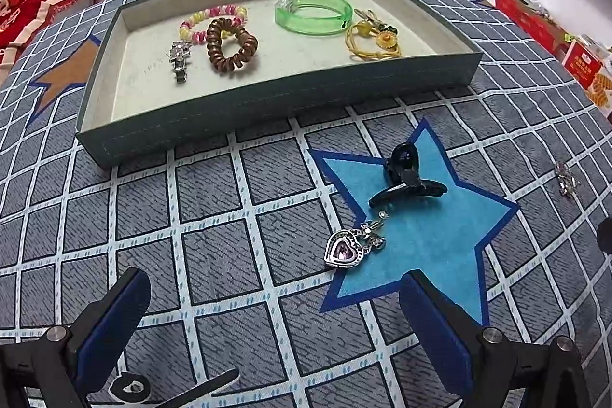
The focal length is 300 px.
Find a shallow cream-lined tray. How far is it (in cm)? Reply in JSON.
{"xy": [295, 77], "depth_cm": 15.4}
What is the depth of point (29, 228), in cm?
15.0
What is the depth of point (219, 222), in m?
0.147
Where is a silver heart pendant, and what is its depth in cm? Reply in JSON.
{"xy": [346, 252], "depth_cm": 13.1}
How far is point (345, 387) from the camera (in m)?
0.102
